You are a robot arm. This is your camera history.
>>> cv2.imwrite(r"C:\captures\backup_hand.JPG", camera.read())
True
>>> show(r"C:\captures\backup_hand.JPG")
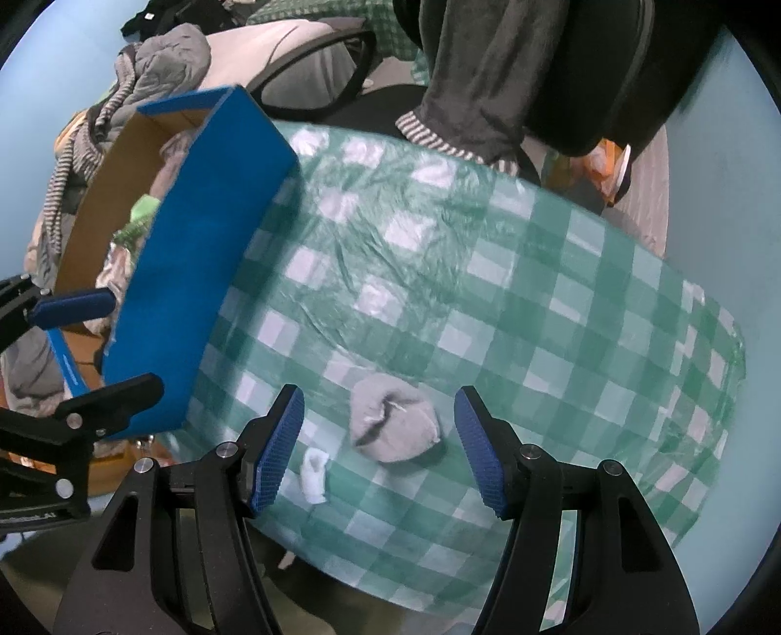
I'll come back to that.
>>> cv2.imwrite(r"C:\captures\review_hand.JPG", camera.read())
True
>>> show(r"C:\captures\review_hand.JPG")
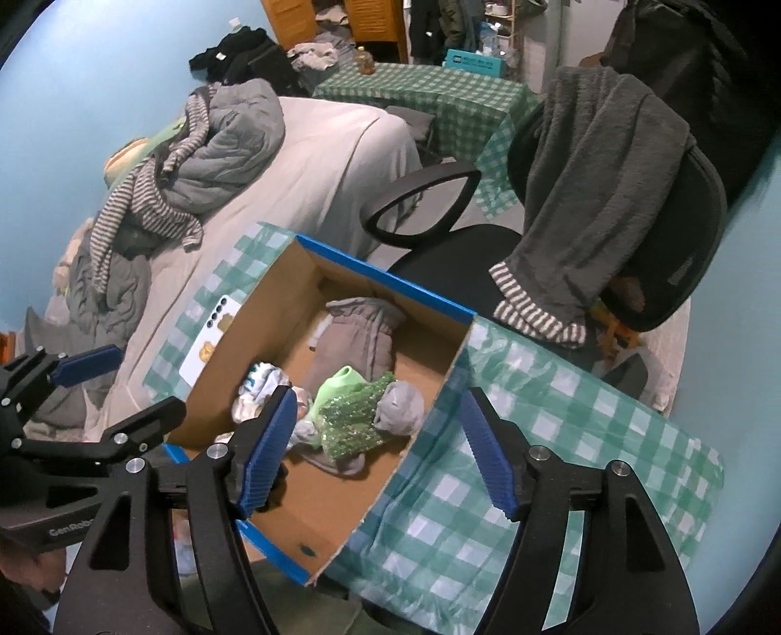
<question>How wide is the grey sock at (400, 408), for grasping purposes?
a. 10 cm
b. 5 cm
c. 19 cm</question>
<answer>b.</answer>
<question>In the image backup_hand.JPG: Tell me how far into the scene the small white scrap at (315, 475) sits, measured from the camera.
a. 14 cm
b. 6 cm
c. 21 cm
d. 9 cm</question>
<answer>c.</answer>
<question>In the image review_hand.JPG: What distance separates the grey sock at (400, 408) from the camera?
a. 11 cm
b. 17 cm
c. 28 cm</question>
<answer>c.</answer>
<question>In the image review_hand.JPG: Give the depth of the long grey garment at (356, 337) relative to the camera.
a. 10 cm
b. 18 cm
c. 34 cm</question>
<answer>c.</answer>
